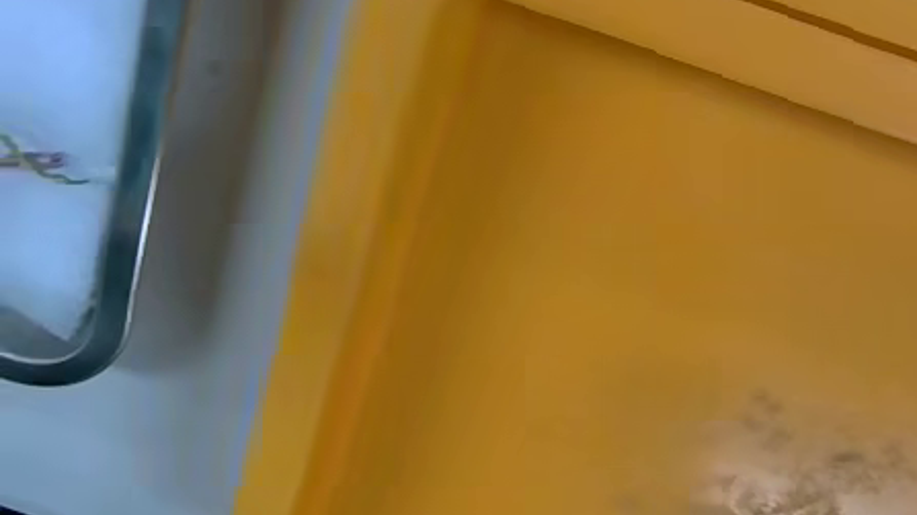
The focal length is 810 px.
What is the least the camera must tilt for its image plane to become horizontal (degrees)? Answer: 28°.
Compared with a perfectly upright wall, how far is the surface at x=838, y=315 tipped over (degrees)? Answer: 85°.
